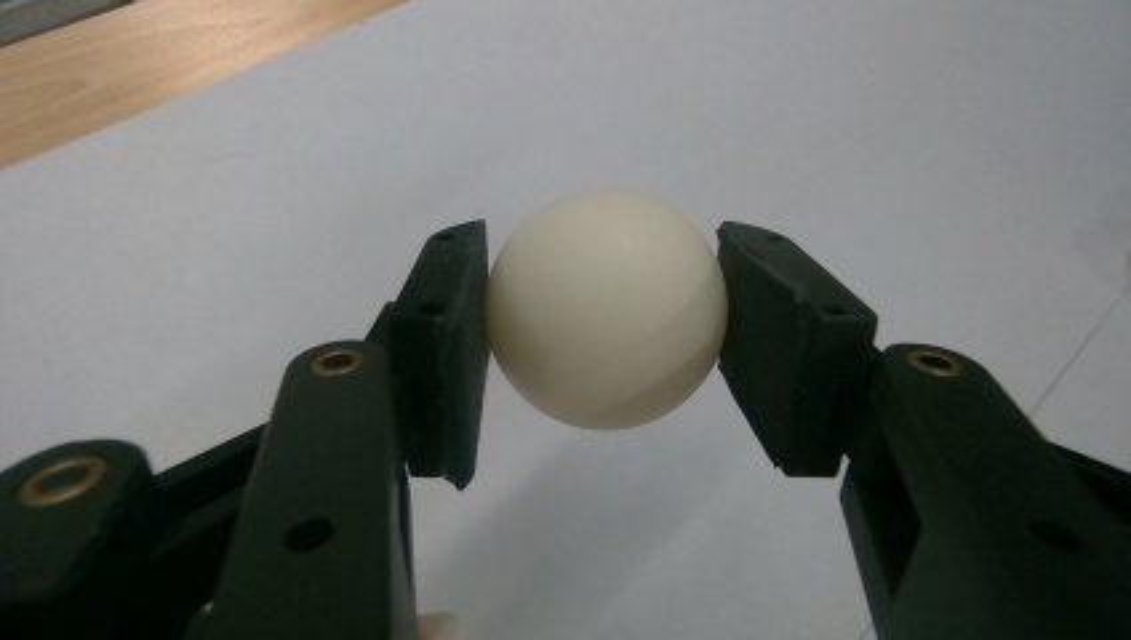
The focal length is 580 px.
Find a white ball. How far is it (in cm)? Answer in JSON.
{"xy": [606, 289], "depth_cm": 9.6}
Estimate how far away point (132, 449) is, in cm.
6.4
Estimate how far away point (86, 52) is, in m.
0.268
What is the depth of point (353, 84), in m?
0.241
